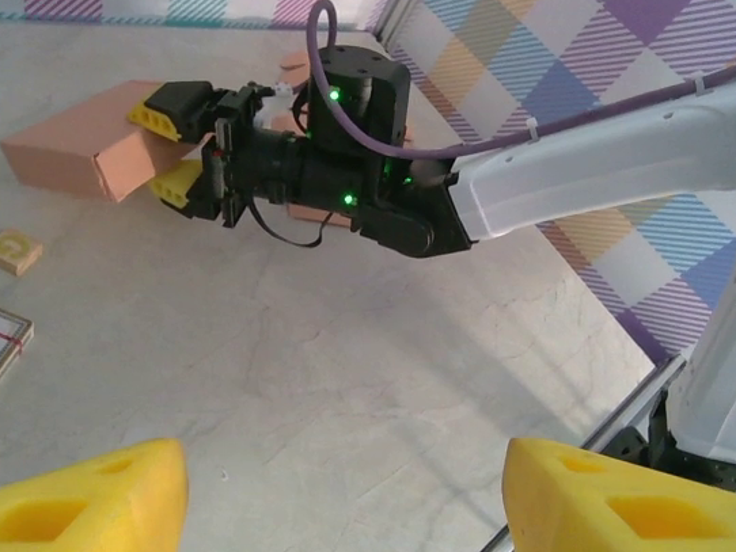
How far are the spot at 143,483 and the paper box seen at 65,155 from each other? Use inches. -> The distance is about 15.2in.
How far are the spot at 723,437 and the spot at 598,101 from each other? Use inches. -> The distance is about 20.0in.
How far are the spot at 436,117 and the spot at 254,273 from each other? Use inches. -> The distance is about 19.1in.
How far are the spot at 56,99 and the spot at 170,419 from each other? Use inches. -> The distance is about 14.2in.
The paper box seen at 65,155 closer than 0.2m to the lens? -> no
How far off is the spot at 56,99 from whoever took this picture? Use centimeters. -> Maybe 52.7cm.
